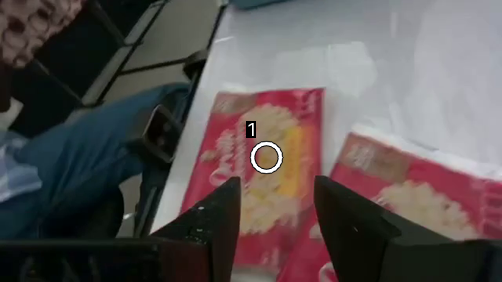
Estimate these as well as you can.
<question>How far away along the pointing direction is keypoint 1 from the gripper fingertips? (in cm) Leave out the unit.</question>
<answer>8.7</answer>
